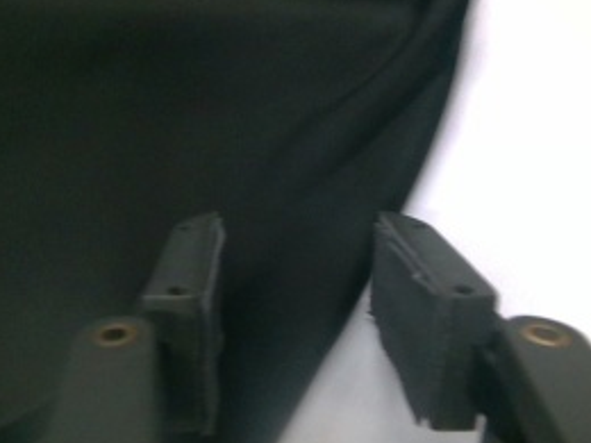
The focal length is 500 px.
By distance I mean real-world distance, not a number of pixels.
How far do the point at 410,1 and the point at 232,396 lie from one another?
0.133 metres

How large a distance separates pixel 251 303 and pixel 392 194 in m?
0.044

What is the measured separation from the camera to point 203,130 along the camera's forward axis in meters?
0.148

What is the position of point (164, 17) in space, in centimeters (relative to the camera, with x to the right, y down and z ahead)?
(-4.4, -6.8, 16.1)

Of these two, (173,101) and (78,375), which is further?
(173,101)

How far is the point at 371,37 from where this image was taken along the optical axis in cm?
15.7

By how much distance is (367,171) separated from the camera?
0.430 ft

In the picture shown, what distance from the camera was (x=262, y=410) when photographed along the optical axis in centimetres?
9.7

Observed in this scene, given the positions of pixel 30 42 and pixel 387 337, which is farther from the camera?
pixel 30 42

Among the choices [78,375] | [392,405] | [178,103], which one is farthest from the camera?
[178,103]

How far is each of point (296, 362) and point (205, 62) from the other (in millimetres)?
103

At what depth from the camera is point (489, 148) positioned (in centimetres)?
14.3

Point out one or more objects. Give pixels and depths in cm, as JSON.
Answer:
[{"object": "curved hem", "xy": [362, 144], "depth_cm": 13.7}]

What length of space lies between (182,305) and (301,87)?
0.099 metres

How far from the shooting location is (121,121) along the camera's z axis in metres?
0.153

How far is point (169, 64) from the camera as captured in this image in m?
0.159

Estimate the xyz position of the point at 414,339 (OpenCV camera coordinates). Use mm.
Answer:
(19, 19, 80)

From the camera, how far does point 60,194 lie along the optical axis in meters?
0.140
